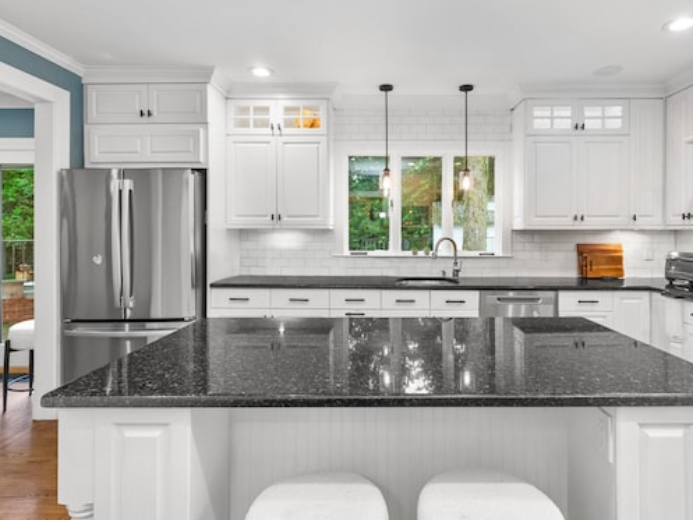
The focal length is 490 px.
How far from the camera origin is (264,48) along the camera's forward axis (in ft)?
11.0

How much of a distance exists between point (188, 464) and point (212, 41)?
282 centimetres

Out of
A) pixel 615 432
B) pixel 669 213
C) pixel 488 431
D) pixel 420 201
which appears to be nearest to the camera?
pixel 615 432

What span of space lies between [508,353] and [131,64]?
3.49 meters

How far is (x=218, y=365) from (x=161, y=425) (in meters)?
0.26

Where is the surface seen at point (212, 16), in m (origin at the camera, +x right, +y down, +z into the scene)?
(-0.77, -1.42, 2.88)

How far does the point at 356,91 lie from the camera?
14.0ft

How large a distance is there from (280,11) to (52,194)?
84.2 inches

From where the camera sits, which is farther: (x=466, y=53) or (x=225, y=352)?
(x=466, y=53)

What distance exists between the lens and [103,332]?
3.65 meters

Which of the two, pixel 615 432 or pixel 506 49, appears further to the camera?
pixel 506 49

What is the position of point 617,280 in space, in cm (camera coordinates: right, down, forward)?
(231, 18, 403)

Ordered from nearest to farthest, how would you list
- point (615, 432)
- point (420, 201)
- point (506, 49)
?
point (615, 432), point (506, 49), point (420, 201)

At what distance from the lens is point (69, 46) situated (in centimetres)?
343

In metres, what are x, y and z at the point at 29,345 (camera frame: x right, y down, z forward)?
(-2.43, 0.65, 3.98)

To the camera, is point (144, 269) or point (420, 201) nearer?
point (144, 269)

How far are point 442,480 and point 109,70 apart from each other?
3.80m

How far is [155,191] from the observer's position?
363 cm

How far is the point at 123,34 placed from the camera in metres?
3.19

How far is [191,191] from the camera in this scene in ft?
12.1

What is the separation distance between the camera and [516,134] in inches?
165

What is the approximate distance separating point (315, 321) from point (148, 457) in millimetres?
1093

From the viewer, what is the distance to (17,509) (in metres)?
2.57
